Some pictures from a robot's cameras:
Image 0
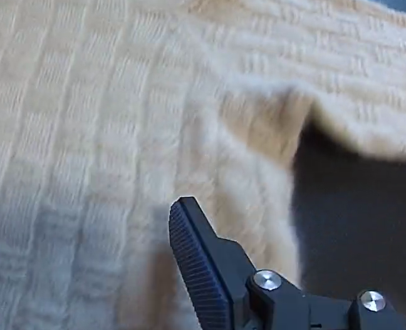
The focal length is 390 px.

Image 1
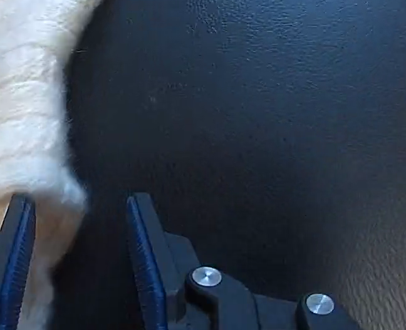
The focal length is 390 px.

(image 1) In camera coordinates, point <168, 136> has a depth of 5.7 in.
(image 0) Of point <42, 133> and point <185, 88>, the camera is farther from point <185, 88>.
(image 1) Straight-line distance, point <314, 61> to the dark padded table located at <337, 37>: 0.6 in.
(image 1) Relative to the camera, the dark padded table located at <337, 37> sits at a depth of 5.5 in.
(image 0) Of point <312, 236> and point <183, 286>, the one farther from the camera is point <312, 236>.
